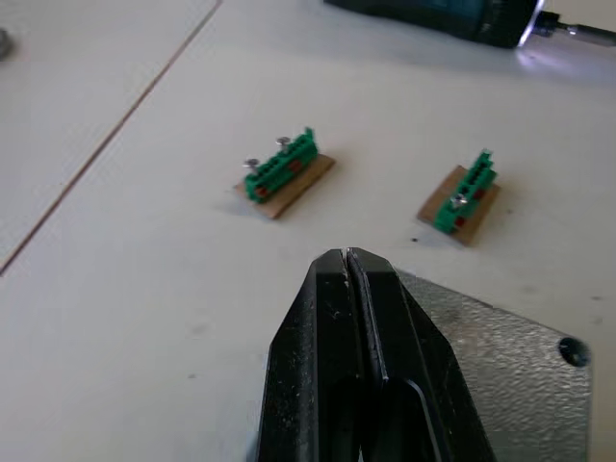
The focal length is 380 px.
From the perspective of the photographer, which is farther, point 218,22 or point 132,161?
point 218,22

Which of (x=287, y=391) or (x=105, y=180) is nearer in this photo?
(x=287, y=391)

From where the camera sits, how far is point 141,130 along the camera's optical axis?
231 millimetres

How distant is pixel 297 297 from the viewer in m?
0.077

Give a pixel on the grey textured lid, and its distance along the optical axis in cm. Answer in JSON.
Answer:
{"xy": [500, 370], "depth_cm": 9.4}

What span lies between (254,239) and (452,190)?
0.105 m

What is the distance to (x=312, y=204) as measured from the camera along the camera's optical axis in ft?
0.650

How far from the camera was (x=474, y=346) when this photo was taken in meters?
0.097

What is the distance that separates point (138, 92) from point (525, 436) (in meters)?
0.272

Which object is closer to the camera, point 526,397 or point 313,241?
point 526,397

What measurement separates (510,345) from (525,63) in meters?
0.249

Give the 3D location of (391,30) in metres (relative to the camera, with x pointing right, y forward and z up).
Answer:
(0.065, 0.292, 0.156)

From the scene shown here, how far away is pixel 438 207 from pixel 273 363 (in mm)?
150

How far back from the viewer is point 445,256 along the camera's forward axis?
7.05 inches

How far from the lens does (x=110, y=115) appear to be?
0.239 meters

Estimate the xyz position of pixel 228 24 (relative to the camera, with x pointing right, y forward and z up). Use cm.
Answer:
(-6.3, 30.0, 16.5)

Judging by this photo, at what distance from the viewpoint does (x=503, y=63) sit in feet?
0.880

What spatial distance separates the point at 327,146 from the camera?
0.222 meters
